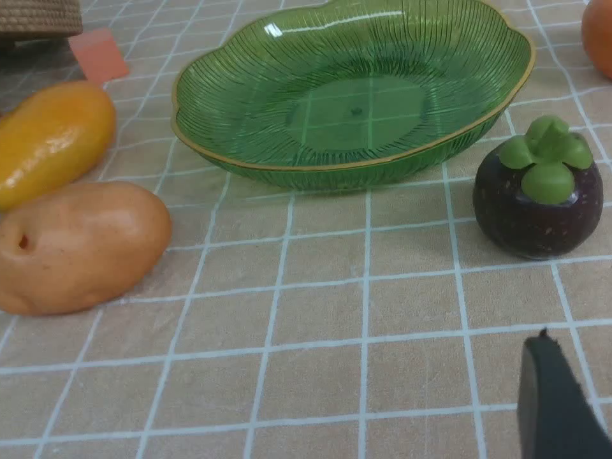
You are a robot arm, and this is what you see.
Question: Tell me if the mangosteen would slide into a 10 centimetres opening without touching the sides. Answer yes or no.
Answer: Yes

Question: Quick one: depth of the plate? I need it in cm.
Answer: 45.4

